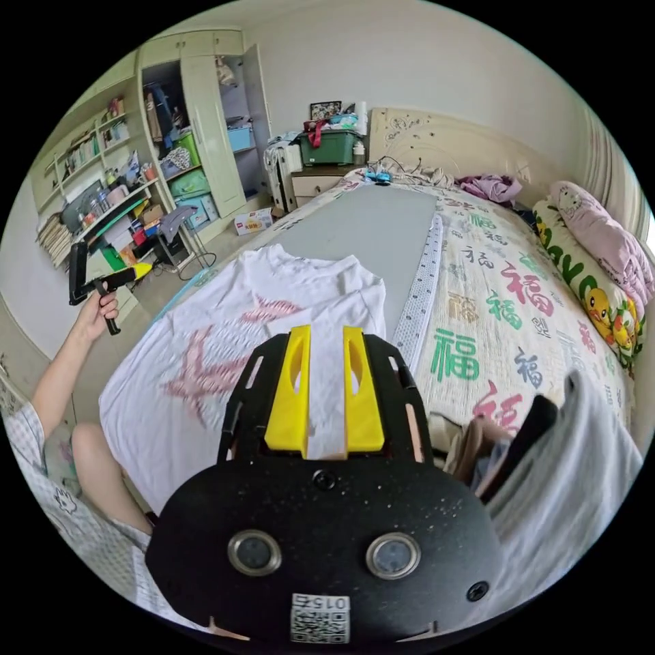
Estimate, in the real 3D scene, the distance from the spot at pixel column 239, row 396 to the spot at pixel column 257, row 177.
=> Roughly 128.5 inches.
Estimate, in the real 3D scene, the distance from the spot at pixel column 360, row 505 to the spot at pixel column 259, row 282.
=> Roughly 19.9 inches.
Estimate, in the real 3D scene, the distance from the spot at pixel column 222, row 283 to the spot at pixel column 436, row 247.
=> Roughly 26.2 inches.
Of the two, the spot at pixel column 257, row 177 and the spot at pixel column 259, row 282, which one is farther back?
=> The spot at pixel column 257, row 177.
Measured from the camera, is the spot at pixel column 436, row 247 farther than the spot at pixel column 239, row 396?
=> Yes.
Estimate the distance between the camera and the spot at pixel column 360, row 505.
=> Roughly 1.5 inches.
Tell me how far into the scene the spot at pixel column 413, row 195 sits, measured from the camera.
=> Roughly 35.3 inches.
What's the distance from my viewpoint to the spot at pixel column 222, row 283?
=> Roughly 19.3 inches.
